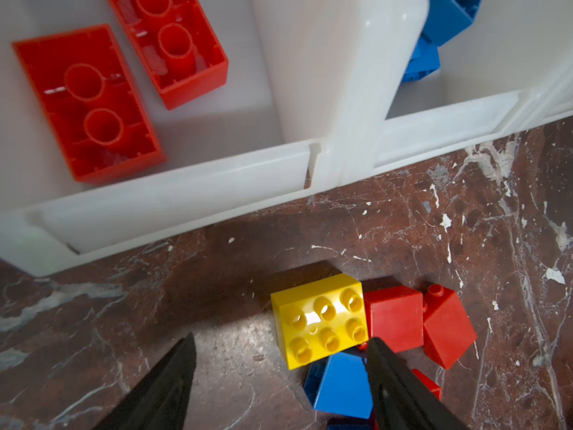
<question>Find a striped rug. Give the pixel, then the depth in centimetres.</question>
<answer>Striped rug not found.</answer>
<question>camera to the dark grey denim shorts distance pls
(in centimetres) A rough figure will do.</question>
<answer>Dark grey denim shorts not visible.</answer>
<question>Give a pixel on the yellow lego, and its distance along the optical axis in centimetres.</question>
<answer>[321, 320], 13 cm</answer>
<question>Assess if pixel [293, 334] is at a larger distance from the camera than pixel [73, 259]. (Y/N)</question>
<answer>Y.</answer>
